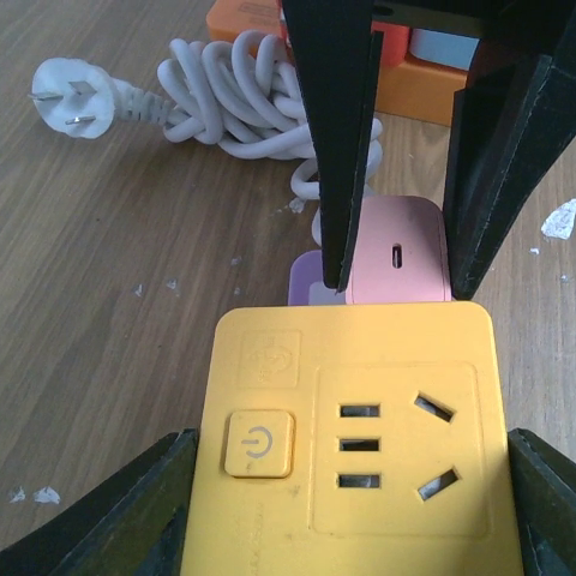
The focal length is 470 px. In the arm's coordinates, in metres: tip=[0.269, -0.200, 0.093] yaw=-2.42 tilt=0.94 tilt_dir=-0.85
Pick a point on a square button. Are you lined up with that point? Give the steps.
Square button: at (259, 441)
Going straight down, the gripper lands at: (351, 461)
Offset right in the picture ≈ -0.017 m
Offset up in the picture ≈ 0.003 m
Picture right, in the arm's axes = (cos(yaw), sin(yaw)) = (cos(-2.42), sin(-2.42)) = (-0.751, -0.661)
Picture up, in the arm's axes = (-sin(yaw), cos(yaw)) = (0.661, -0.751)
Move = offset right * picture right + offset up * picture up = -0.017 * (-0.751, -0.661) + 0.003 * (0.661, -0.751) = (0.015, 0.009) m
Goal = tip + move = (0.269, -0.200) + (0.015, 0.009) = (0.284, -0.191) m
Distance to move = sqrt(0.015^2 + 0.009^2) = 0.017 m
Lined up (within 0.02 m)? 0.017 < 0.02, so yes
